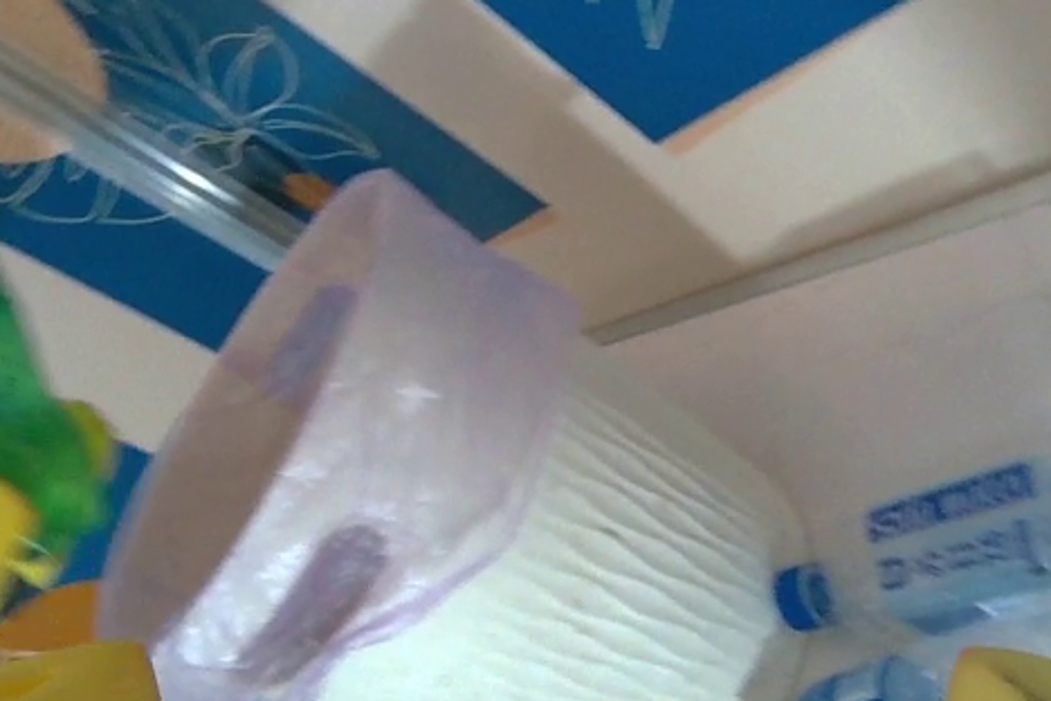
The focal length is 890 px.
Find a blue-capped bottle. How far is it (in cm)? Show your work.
Position in the image: (955, 553)
Edges: (935, 485), (956, 628)
Size in pixels = √((956 − 935)² + (628 − 485)²) = 145 px
Physical size ≈ 5.9 cm
Distance = focal length × physical size / size in pixels = 890 × 5.9 / 145 = 36.2 cm
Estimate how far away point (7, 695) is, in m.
0.078
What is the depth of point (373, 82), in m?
0.635
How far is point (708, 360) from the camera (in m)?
0.658
